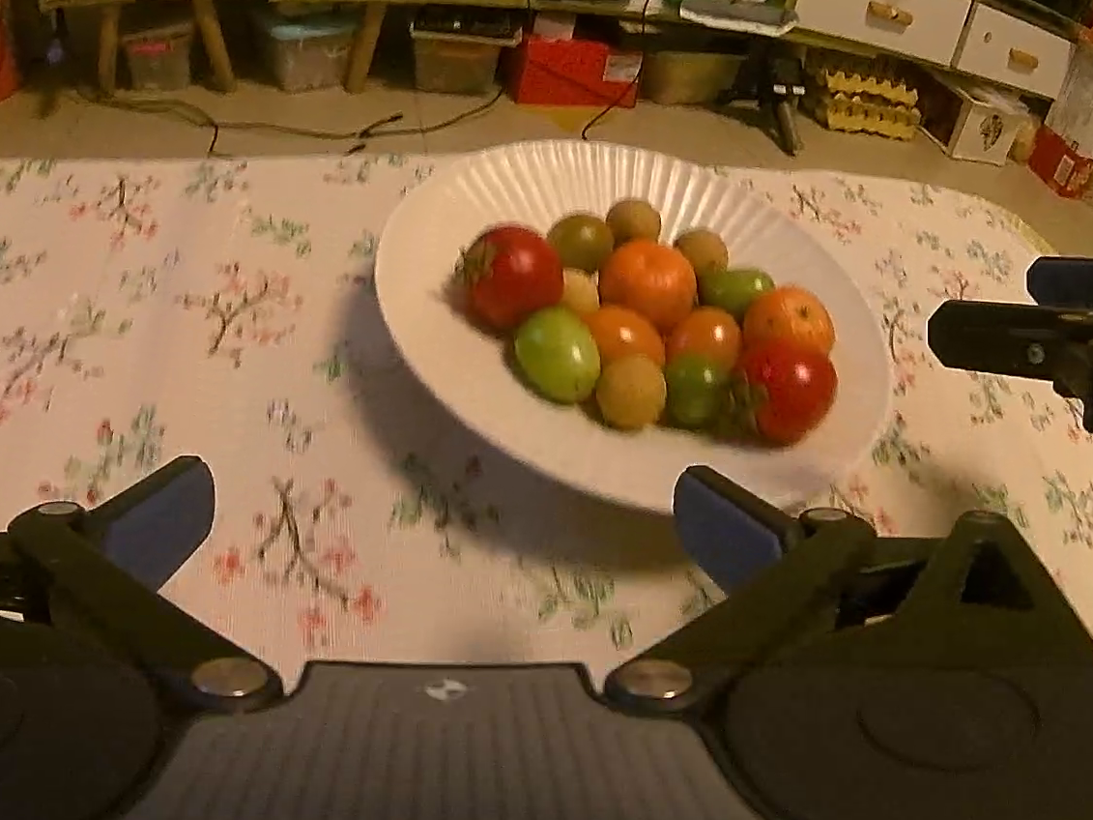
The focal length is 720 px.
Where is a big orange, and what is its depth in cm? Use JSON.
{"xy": [646, 275], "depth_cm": 27.7}
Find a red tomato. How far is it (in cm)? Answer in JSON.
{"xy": [511, 271], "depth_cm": 25.5}
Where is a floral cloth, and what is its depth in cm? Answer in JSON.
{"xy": [28, 332], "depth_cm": 26.9}
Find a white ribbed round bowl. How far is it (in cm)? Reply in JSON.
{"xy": [532, 183], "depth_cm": 32.4}
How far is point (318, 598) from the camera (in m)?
0.205
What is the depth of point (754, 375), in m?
0.225
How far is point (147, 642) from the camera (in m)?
0.064
